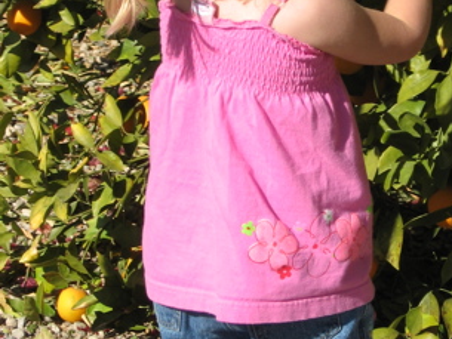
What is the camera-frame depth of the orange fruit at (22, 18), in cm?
266.8
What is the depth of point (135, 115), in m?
2.723
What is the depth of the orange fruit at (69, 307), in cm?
270.3
